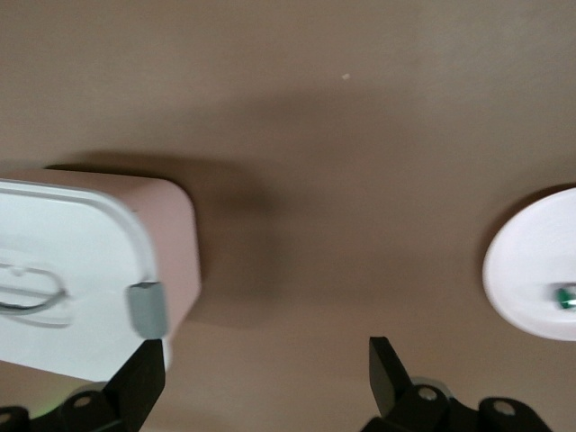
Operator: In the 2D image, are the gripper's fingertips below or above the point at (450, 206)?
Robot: In the 2D image, the gripper's fingertips are below the point at (450, 206).
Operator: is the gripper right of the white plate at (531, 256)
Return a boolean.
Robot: False
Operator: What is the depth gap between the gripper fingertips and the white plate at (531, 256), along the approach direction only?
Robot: 22.1 cm in the pointing direction.
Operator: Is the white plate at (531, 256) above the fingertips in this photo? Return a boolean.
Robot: True.
